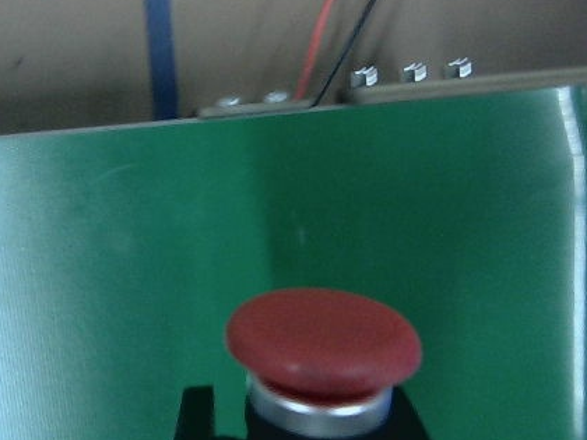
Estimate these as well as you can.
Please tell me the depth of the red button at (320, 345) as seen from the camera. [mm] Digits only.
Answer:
135
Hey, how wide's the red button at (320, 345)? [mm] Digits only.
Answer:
41
